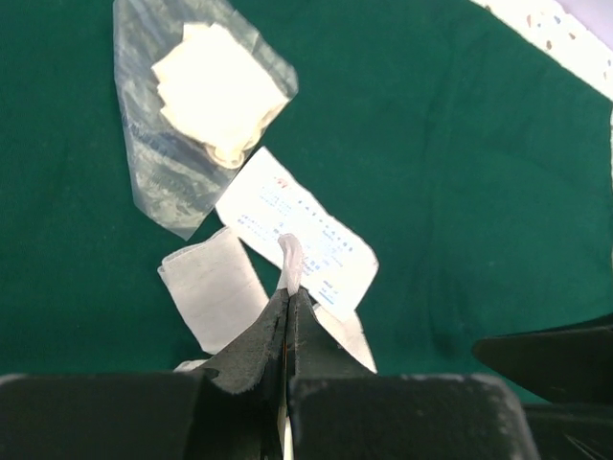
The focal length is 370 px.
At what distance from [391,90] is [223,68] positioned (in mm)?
133

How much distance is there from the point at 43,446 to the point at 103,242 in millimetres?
177

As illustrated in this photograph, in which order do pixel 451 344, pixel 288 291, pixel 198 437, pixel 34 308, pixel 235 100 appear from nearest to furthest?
pixel 198 437
pixel 288 291
pixel 34 308
pixel 235 100
pixel 451 344

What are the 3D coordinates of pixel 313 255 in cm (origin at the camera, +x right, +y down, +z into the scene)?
(0.1, 1.4, 23.7)

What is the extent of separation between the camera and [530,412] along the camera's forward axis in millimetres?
167

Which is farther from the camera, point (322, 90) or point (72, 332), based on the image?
point (322, 90)

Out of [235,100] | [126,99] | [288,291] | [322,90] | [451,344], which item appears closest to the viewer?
[288,291]

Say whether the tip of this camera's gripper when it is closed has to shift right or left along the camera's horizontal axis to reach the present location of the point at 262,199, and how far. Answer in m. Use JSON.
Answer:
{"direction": "left", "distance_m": 0.022}

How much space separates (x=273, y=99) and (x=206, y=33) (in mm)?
53

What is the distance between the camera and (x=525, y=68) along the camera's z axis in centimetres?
37.7

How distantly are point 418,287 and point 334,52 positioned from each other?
18.2 cm

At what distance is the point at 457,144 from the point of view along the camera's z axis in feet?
1.041

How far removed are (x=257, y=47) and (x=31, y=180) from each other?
146 millimetres

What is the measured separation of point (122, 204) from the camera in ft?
0.626

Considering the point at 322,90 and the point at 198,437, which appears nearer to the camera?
the point at 198,437

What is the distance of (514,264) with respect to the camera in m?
0.343

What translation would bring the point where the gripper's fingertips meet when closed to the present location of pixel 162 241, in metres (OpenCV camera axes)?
(-0.072, -0.020, 0.050)

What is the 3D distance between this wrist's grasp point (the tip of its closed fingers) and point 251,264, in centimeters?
7.8

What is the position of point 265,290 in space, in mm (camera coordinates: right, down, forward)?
(-28, 35, 224)

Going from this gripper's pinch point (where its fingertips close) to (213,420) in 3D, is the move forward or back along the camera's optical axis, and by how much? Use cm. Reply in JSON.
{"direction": "back", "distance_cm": 11.0}

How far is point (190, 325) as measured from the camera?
0.648 ft

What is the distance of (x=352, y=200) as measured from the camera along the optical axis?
10.25 inches

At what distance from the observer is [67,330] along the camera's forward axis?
0.575ft

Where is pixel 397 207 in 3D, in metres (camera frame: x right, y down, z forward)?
(0.064, -0.019, 0.280)

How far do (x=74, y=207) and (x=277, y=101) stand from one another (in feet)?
0.428

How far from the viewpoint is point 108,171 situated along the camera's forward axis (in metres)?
0.189

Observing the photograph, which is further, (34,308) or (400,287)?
(400,287)
